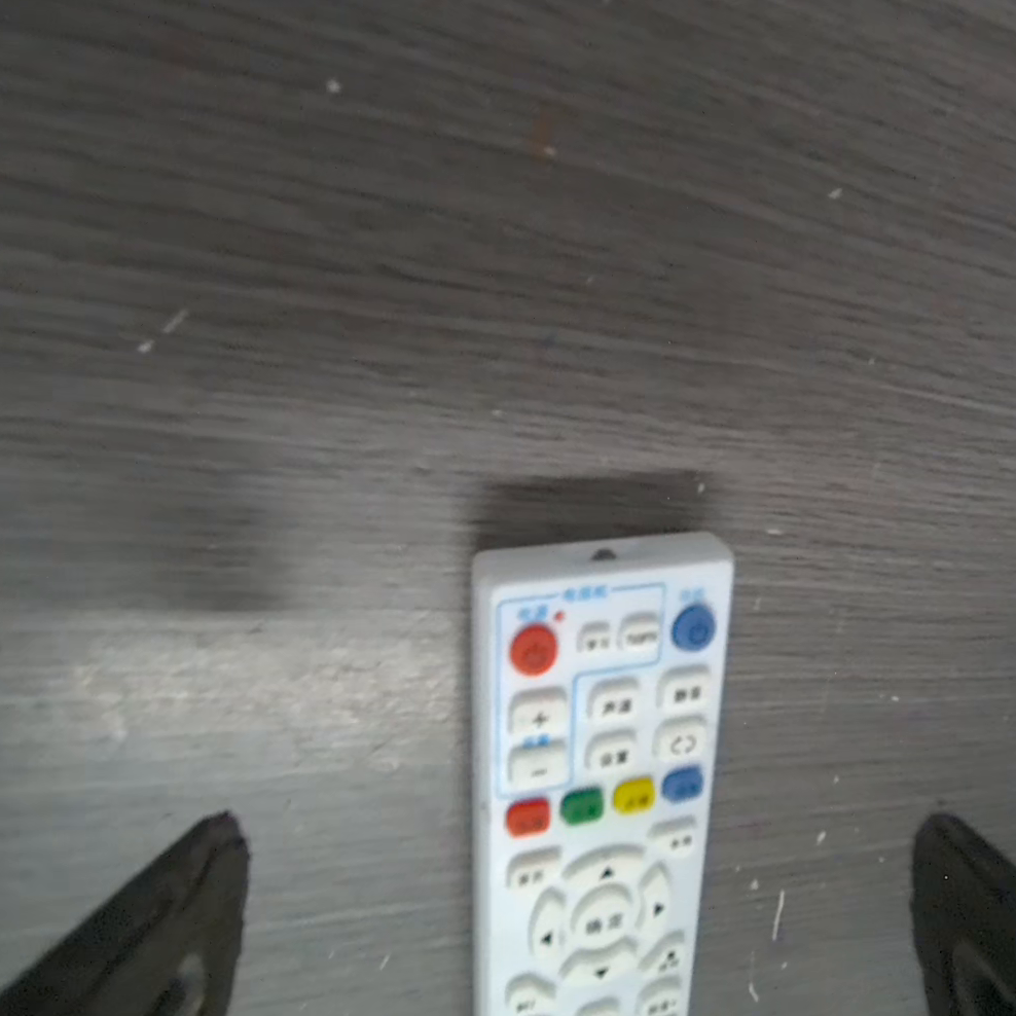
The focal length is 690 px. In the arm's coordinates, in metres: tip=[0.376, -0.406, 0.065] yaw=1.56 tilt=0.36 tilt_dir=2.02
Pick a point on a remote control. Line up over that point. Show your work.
Remote control: pixel (596, 623)
Going straight down, the gripper lands at: (504, 711)
Gap right in the picture ~ 0.018 m
Gap up in the picture ~ 0.013 m
Picture right, in the arm's axes = (cos(yaw), sin(yaw)) = (cos(1.56), sin(1.56)) = (0.011, 1.000)
Picture up, in the arm's axes = (-sin(yaw), cos(yaw)) = (-1.000, 0.011)
Move = gap right * picture right + gap up * picture up = 0.018 * (0.011, 1.000) + 0.013 * (-1.000, 0.011) = (-0.013, 0.018) m
Goal = tip + move = (0.376, -0.406) + (-0.013, 0.018) = (0.363, -0.388) m
Distance to move = sqrt((-0.013)**2 + 0.018**2) = 0.022 m
Lined up before moving (within 0.02 m)? 0.022 >= 0.02, so no
